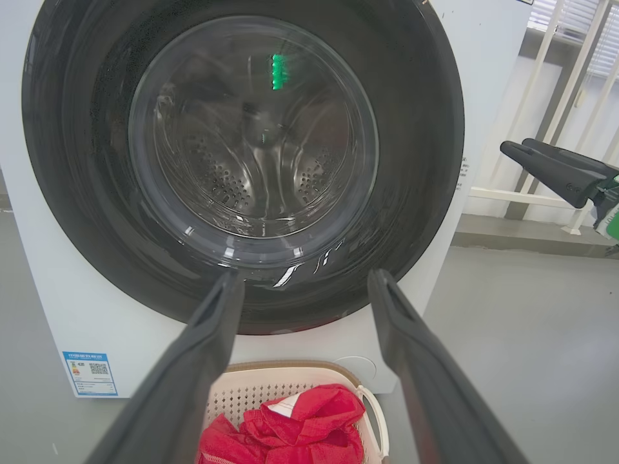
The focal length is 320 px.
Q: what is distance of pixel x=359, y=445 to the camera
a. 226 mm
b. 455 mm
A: b
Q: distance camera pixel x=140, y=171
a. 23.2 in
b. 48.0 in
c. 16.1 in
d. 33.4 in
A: c
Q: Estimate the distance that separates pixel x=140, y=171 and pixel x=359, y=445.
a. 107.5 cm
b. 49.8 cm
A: b
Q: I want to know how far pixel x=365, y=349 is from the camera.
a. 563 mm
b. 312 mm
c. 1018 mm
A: a
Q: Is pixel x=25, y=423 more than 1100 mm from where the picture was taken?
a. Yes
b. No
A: b
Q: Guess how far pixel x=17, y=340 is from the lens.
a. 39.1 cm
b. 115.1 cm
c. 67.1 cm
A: c
